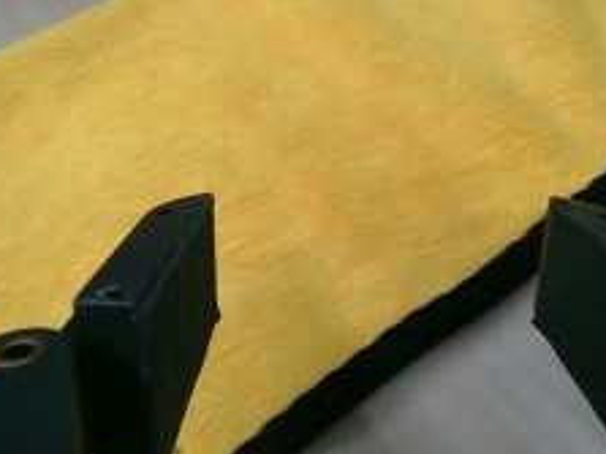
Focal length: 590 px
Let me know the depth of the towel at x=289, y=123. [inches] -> 8.2 inches
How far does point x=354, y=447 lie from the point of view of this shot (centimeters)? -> 15.5 centimeters
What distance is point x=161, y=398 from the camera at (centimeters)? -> 7.6 centimeters
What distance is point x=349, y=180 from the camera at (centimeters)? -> 19.2 centimeters
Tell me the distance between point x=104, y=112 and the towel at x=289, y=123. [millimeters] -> 73 millimeters
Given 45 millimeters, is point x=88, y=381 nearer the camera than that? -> No
